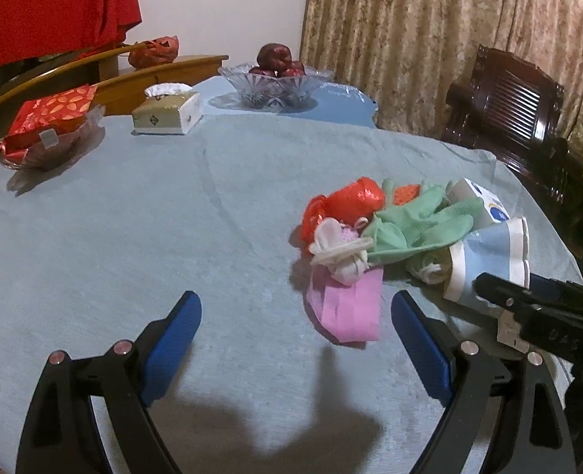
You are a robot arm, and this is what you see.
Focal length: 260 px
- is the point at <345, 380> nearer to camera compared to the point at <290, 316>
True or false?
= true
- Need depth of the point at <447, 254> from the camera. Give it in inches. Just the number.
= 7.0
- The point at <416, 45> vs the point at <472, 41>: is the first one nearer the camera? True or false?
= false
- Tell me how far it is between the point at <472, 41> and the point at <416, 45>. Give it in inches. Just the number.
= 18.7
- Which is nearer in depth, the point at <222, 224> or the point at <317, 231>?
= point at <317, 231>
